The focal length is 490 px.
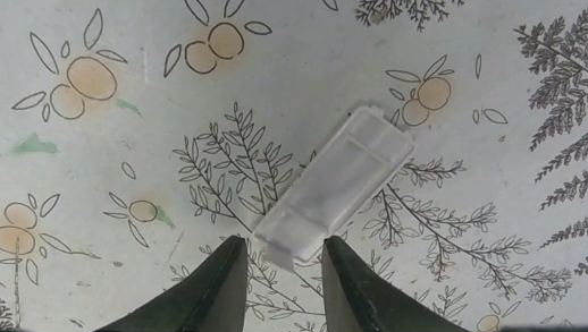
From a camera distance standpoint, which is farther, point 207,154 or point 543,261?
point 543,261

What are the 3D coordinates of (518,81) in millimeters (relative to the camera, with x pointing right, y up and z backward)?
(65, 25, -144)

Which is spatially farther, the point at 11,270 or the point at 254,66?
the point at 11,270

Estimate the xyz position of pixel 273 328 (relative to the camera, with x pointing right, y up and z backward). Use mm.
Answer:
(-8, -61, -182)

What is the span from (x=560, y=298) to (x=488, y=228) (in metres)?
0.054

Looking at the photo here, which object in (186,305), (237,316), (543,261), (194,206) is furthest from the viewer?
(543,261)

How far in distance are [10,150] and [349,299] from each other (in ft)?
0.342

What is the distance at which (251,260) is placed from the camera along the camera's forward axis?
0.541 feet

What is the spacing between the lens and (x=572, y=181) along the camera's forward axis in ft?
0.541

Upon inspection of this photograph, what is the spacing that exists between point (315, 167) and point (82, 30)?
7.4cm

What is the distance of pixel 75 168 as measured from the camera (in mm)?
141

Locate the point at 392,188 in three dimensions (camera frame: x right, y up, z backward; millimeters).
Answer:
(31, -7, -157)

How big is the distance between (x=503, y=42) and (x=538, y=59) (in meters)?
0.013

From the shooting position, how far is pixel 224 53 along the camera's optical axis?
0.428 ft

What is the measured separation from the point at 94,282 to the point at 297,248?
0.227 feet

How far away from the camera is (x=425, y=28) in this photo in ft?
0.439

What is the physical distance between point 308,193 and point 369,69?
0.042 metres

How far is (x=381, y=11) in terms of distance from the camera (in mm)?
130

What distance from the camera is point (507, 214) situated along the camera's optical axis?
16.8cm

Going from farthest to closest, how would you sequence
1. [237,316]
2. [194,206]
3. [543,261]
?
1. [543,261]
2. [194,206]
3. [237,316]

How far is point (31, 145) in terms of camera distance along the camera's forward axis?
136 millimetres

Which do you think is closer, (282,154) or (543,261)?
(282,154)

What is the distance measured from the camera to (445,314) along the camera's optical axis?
0.189 metres
